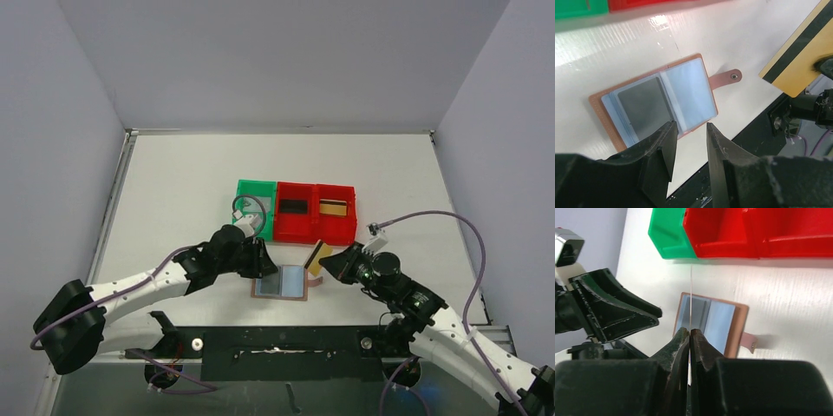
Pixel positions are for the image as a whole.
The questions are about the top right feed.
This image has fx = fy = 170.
1. My fingers vs the silver-grey card at <642, 106>: how far apart, left to right? Reply in plain English.
Approximately 6.1 centimetres to the left.
2. Along the gripper's pointing direction, how far is the fingertip plane from the silver-grey card at <642, 106>? Reply in plain English.
4.7 centimetres.
3. How far the fingers are from the holder at <698, 65>? Reply in plain English.
12.2 centimetres from the fingertips.
